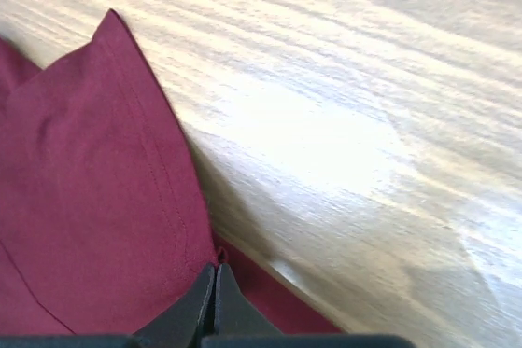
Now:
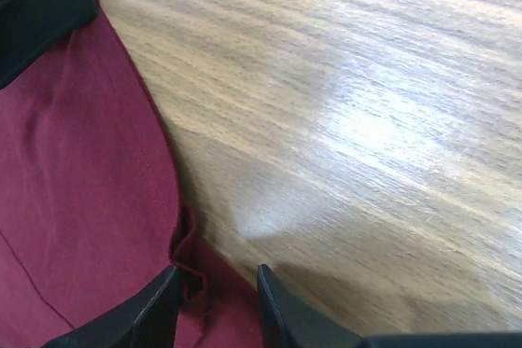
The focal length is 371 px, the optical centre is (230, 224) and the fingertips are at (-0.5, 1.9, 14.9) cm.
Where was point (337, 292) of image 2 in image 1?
[346, 268]
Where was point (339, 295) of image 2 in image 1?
[347, 271]
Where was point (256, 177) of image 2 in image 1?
[272, 173]
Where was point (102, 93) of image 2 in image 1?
[127, 108]
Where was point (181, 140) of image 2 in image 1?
[200, 142]
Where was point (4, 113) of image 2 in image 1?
[13, 118]
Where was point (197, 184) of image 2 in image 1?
[216, 181]
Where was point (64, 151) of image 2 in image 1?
[81, 156]
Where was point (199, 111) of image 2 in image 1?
[219, 116]
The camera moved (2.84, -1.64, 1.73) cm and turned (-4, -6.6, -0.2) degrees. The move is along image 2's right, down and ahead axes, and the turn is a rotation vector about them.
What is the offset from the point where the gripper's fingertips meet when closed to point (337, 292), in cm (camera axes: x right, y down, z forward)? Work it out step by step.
Same point in image 1: (346, 268)
Lens distortion: small
Without the rotation = (346, 268) rotated by (4, 6.6, 0.2) degrees = (394, 244)
Shift in x = 394 − 337 = 57 px
Pixels from centre = 394 − 230 = 164 px
Depth = (focal length × move right − pixels from centre × move ahead) / shift = (371 × 2.84 − 164 × 1.73) / 57 = (1053.64 − 283.72) / 57 = 769.92 / 57 = 13.5 cm
Right of the camera = (x − centre x) × depth / focal length = (337 − 230) × 13.5 / 371 = 3.9 cm
Down from the camera = (y − centre y) × depth / focal length = (292 − 224) × 13.5 / 371 = 2.5 cm
Offset = (right, down, depth) − fingertips = (3.9, 2.5, 13.5) − (-0.5, 1.9, 14.9) = (4.4, 0.6, -1.4) cm
Between the fingers? maybe
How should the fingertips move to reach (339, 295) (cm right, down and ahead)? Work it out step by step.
Same point in image 1: (347, 271)
Lens distortion: small
Without the rotation = (347, 271) rotated by (4, 6.6, 0.2) degrees = (395, 247)
Shift in x = 395 − 339 = 56 px
Pixels from centre = 395 − 230 = 165 px
Depth = (focal length × move right − pixels from centre × move ahead) / shift = (371 × 2.84 − 165 × 1.73) / 56 = (1053.64 − 285.45) / 56 = 768.19 / 56 = 13.7 cm
Right of the camera = (x − centre x) × depth / focal length = (339 − 230) × 13.7 / 371 = 4.0 cm
Down from the camera = (y − centre y) × depth / focal length = (295 − 224) × 13.7 / 371 = 2.6 cm
Offset = (right, down, depth) − fingertips = (4.0, 2.6, 13.7) − (-0.5, 1.9, 14.9) = (4.5, 0.7, -1.2) cm
Between the fingers? maybe
